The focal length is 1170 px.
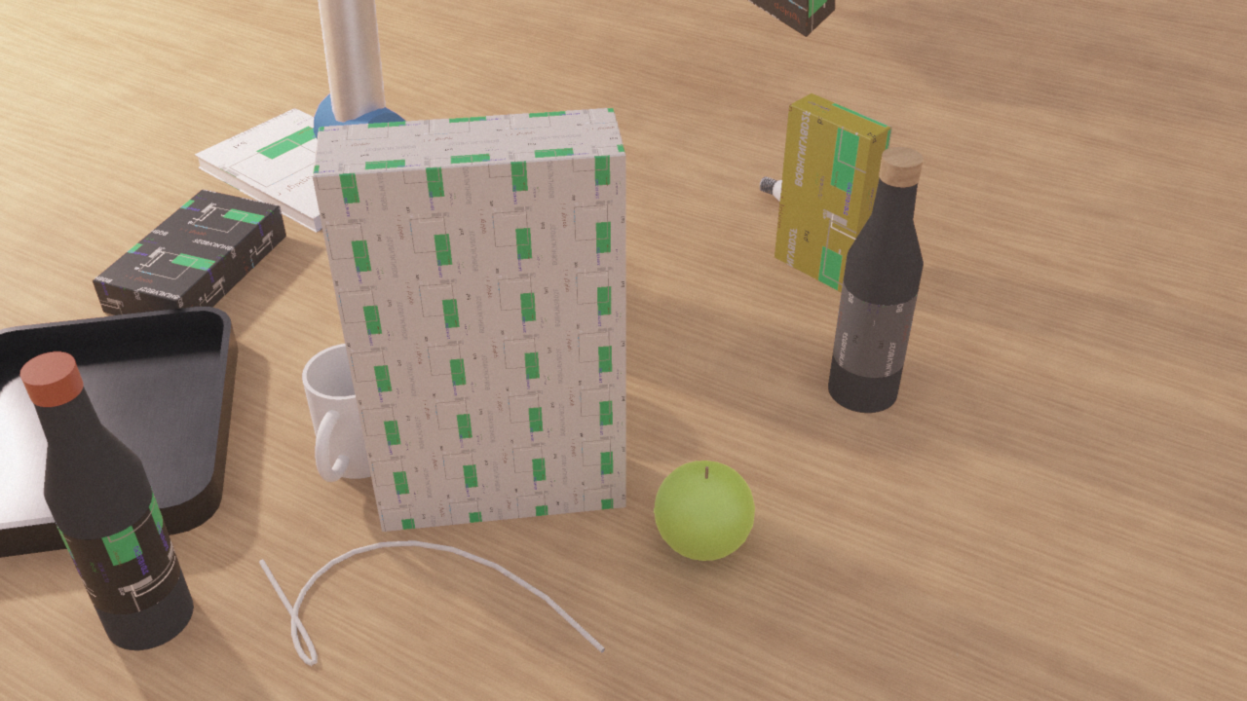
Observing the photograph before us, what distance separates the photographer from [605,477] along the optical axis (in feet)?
2.91

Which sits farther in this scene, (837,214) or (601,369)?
(837,214)

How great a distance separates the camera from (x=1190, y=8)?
1.64 m

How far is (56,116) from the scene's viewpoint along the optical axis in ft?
4.59

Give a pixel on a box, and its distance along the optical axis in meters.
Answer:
(192, 255), 1.110 meters

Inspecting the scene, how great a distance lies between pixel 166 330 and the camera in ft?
3.50

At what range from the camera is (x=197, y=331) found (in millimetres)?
1072

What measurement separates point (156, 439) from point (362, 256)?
0.35 m

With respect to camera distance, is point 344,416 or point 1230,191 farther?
point 1230,191

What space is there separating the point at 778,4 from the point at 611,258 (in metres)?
0.74

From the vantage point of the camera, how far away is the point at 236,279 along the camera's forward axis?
113.5cm

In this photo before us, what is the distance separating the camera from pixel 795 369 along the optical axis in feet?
3.41

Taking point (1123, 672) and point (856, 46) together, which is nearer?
point (1123, 672)

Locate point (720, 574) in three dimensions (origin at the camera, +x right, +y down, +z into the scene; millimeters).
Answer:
(71, 165, 861)

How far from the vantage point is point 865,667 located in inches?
31.46

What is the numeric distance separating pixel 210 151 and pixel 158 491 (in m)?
0.51

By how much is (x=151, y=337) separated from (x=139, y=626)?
13.85 inches

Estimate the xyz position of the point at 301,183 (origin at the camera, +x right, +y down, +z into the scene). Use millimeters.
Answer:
(-343, -178, 1249)
